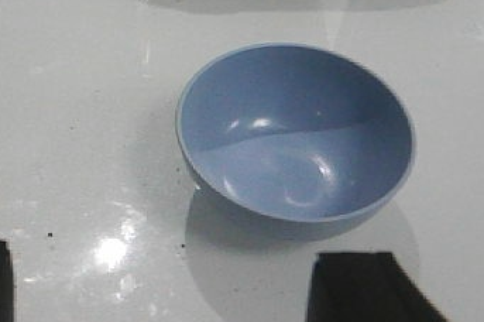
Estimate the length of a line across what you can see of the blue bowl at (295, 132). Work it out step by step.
Physical size ≈ 13.5 cm
Opposite edges: (176, 107), (412, 159)
Size in pixels = sqrt((412 - 176)^2 + (159 - 107)^2) = 242 px
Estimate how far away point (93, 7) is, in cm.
54.3
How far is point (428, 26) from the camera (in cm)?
53.1
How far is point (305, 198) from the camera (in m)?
0.42
